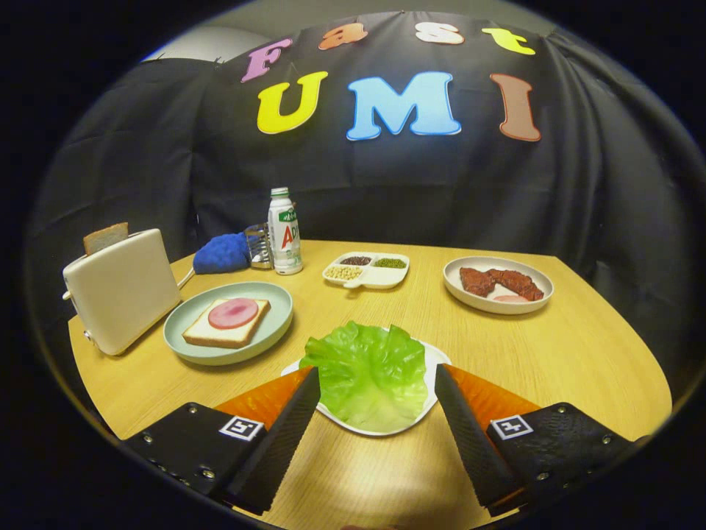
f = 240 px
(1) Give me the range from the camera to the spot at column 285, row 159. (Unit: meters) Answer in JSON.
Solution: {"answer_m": 0.802}
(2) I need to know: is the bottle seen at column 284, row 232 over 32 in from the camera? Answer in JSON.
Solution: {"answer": false}
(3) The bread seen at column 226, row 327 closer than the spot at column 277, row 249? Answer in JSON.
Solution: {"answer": true}
